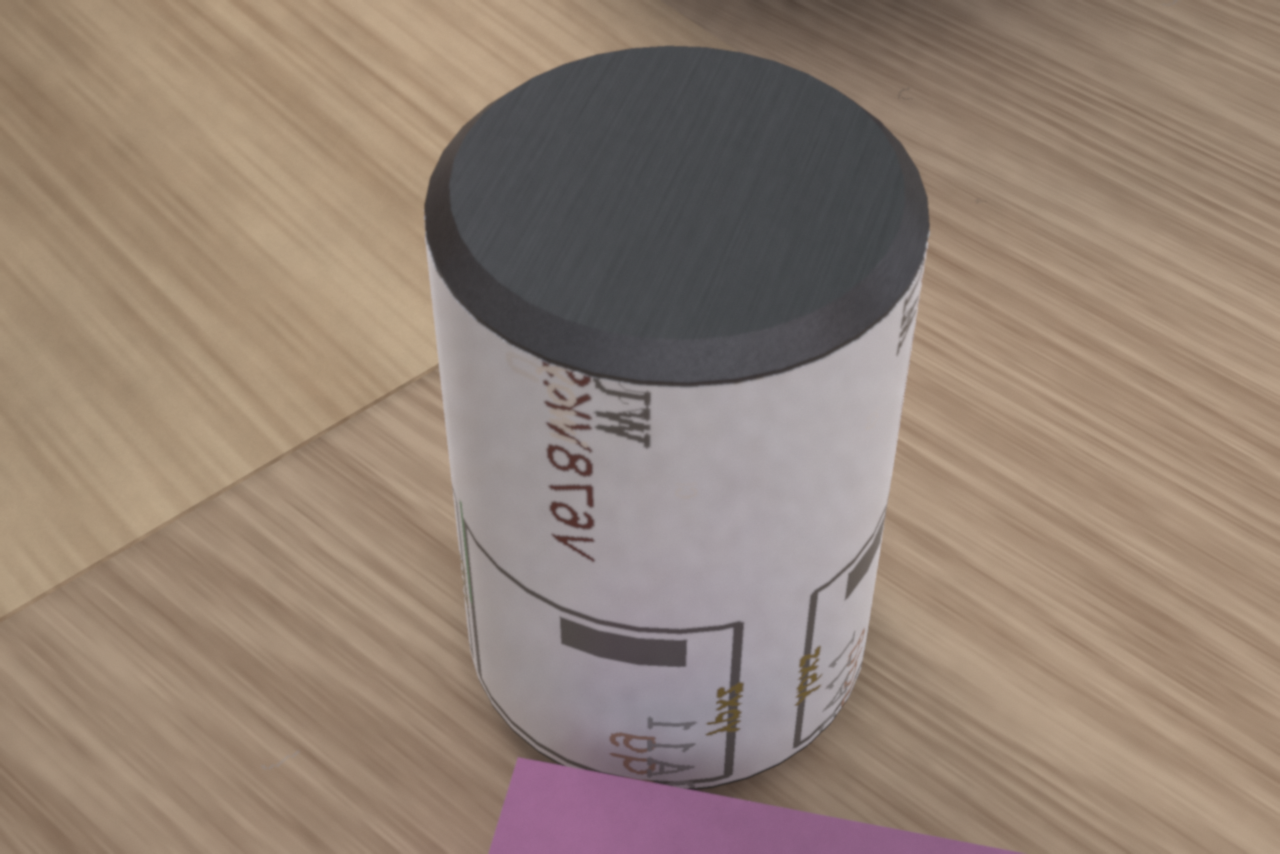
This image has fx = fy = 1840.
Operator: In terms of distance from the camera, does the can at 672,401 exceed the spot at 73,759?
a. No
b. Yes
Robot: a
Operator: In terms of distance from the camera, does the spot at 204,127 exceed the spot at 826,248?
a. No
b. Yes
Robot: b
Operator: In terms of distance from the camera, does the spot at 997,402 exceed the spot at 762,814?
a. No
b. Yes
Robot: b
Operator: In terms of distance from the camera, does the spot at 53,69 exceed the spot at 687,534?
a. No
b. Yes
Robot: b
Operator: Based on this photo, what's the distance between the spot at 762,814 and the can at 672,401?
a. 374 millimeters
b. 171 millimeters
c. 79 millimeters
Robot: c
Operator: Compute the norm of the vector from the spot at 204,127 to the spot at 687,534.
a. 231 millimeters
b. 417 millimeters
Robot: a
